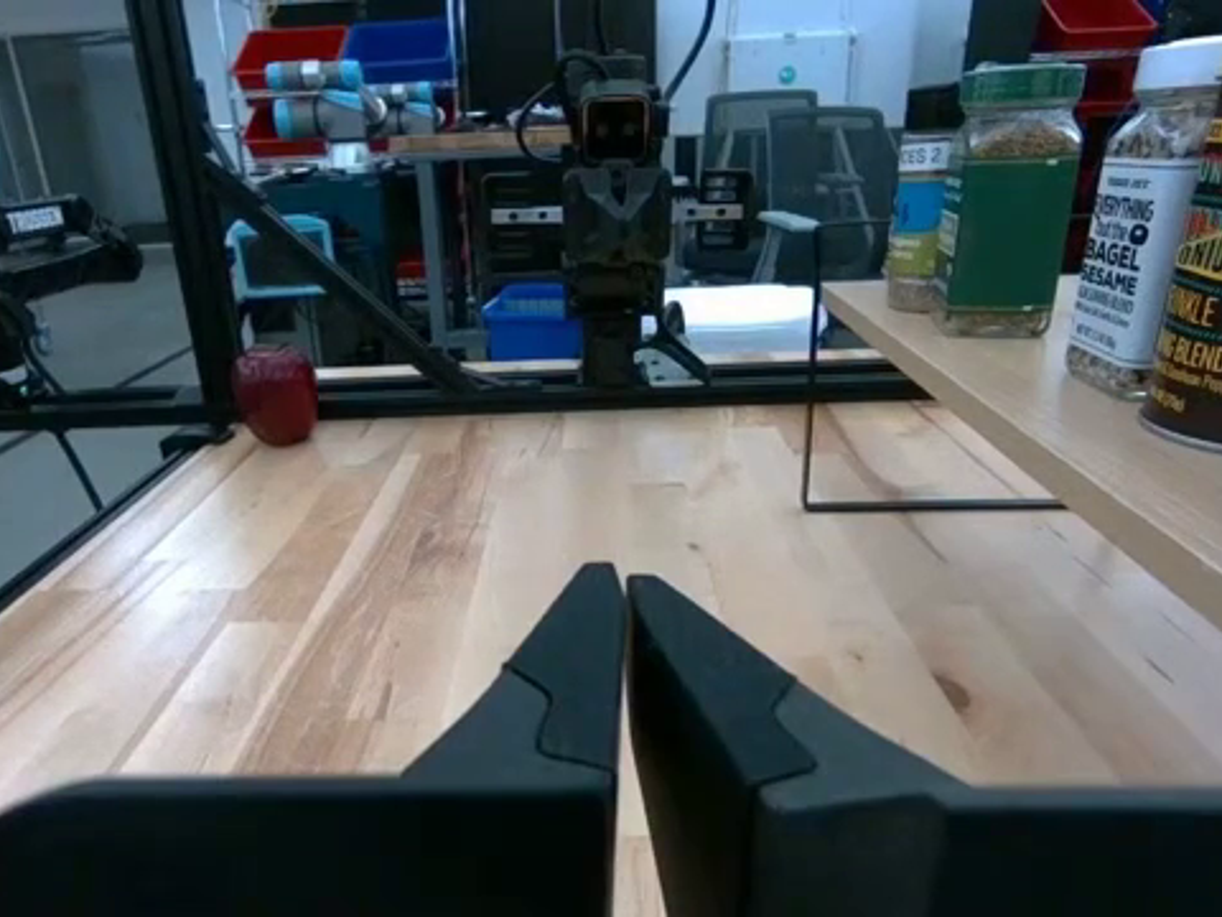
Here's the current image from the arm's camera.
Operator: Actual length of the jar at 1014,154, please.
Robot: 10.6 cm
